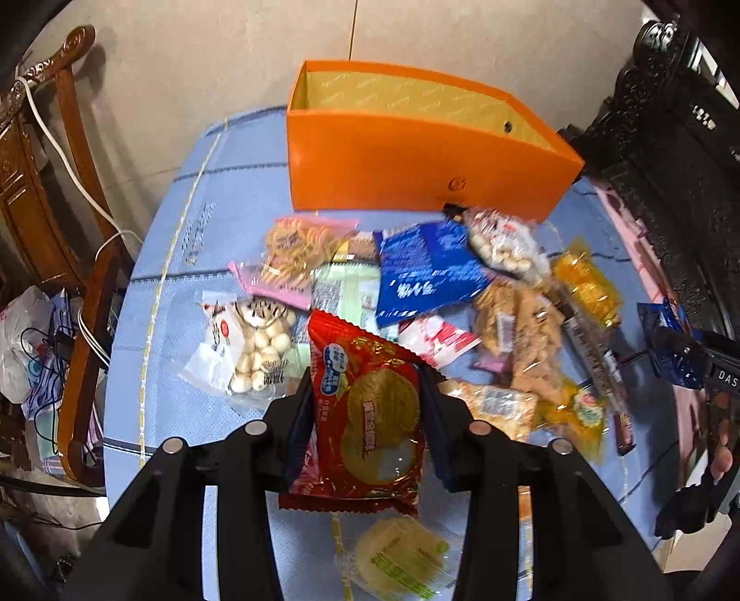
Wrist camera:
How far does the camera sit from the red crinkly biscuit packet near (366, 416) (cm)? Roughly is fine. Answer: 10 cm
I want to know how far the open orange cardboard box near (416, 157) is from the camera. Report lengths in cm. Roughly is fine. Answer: 23 cm
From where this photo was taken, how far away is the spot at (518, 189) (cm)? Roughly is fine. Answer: 27 cm
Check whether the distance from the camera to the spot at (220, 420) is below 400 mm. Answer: Yes
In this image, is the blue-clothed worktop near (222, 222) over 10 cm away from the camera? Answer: Yes
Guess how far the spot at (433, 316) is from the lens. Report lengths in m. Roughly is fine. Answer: 0.21 m
